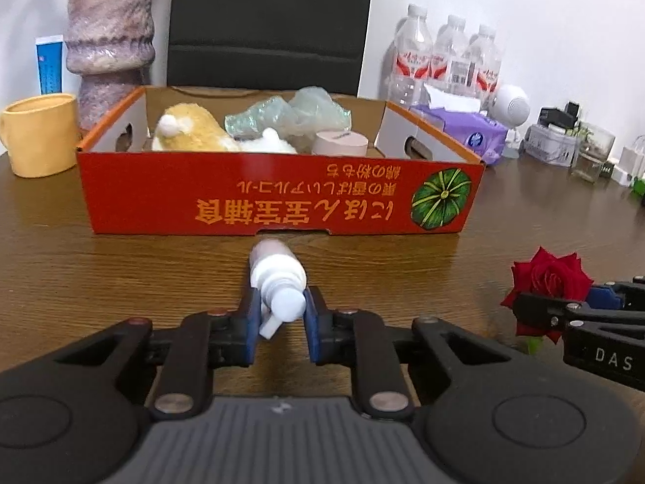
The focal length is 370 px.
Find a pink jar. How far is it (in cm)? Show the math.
Pixel: (340, 144)
Edge pixels: (313, 143), (368, 144)
Span in pixels = sqrt((368 - 313)^2 + (144 - 143)^2) = 55 px
Actual span: about 5.5 cm
Distance from the camera = focal length * actual span / span in pixels = 370 * 5.5 / 55 = 37.0 cm
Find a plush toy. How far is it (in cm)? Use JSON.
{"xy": [188, 130], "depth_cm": 29.0}
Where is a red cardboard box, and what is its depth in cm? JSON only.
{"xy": [276, 196], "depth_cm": 26.8}
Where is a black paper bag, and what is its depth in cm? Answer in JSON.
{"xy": [271, 7], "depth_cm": 41.1}
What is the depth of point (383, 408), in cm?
5.7
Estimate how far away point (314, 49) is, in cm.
44.0
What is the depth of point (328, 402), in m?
0.060
